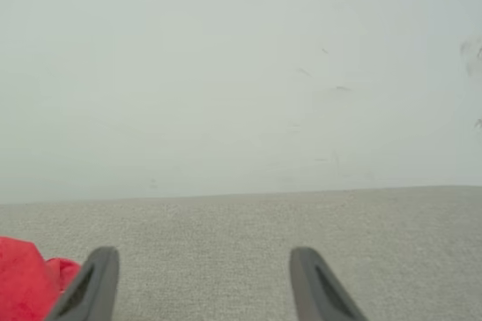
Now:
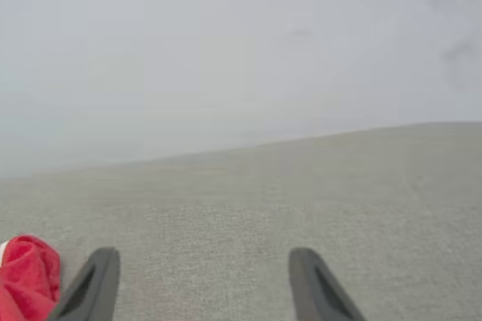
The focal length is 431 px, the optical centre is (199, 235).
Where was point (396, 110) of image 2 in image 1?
[426, 168]
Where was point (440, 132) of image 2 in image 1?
[472, 197]
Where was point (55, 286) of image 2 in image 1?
hidden
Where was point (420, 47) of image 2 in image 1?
[455, 111]
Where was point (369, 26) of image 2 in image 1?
[407, 87]
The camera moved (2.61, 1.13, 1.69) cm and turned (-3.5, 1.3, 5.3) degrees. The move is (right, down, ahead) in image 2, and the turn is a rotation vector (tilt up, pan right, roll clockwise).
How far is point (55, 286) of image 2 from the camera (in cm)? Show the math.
In image 1: hidden, so can't triangulate
Depth ≈ 28.4 cm
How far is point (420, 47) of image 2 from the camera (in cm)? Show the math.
In image 1: (455, 111)
Lens distortion: small
Without the rotation = (455, 111) rotated by (3.5, -1.3, -5.3) degrees = (433, 61)
Parallax in y = 61 − 47 = 14 px
Pixels from centre = 61 − 235 = -174 px
Depth = (focal length × move down − pixels from centre × move ahead) ÷ parallax = (431 × 1.13 − (-174) × 1.69) ÷ 14 = (487.03 − (-294.06)) ÷ 14 = 781.09 ÷ 14 = 55.8 cm
